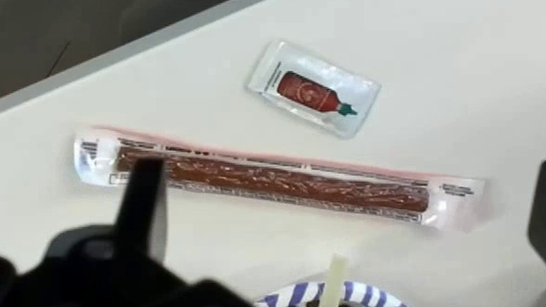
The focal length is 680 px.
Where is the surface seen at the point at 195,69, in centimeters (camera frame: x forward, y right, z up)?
(39.8, -4.6, 5.0)

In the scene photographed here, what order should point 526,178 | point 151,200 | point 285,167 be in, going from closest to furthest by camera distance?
point 151,200 < point 285,167 < point 526,178

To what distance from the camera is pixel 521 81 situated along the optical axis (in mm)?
426

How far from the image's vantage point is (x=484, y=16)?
0.408m

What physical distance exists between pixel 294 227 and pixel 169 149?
9.8 centimetres

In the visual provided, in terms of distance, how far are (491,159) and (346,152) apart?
0.305ft

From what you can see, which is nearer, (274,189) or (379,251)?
(274,189)

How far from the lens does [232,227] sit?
0.438 meters

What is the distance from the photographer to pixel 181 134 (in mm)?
410

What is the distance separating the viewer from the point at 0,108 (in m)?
0.395

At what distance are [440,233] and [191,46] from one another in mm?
205

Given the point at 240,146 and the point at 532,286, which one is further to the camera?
the point at 532,286

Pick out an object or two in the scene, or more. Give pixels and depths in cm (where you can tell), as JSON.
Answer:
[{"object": "flat white sachet", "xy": [316, 87], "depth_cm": 40.7}, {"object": "clear wrapper", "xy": [281, 179]}]

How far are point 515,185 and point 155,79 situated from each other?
0.239m

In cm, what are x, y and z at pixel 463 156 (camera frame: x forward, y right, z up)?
(44.0, 11.9, -0.1)

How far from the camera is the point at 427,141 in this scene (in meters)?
0.433

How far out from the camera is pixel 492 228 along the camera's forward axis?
461mm

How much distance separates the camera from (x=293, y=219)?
441 mm
